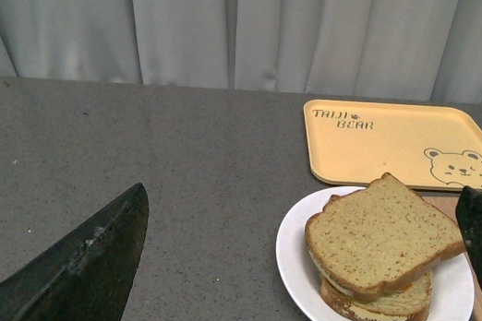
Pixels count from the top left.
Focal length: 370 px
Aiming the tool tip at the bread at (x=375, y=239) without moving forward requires 9.8cm to the right and 20.7cm down.
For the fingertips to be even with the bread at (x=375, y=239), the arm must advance 18.0cm.
